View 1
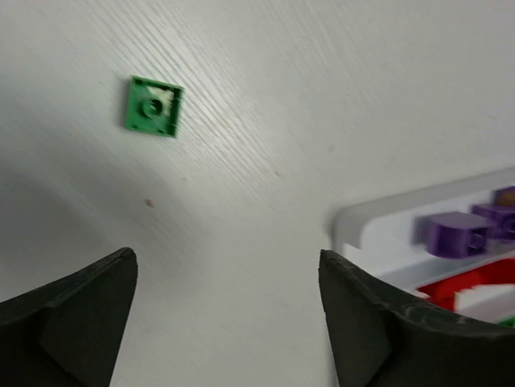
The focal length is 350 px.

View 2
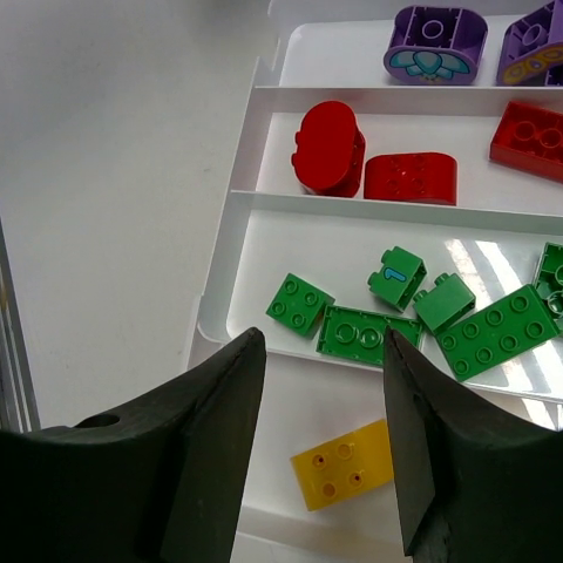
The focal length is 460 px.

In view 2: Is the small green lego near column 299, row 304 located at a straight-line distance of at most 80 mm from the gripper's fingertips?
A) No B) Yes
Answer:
A
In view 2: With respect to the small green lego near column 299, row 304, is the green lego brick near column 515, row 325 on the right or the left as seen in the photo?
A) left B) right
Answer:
B
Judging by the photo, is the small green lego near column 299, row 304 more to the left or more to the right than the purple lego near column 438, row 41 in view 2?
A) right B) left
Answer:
B
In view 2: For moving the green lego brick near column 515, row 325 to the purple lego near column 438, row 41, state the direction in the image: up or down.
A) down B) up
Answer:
B
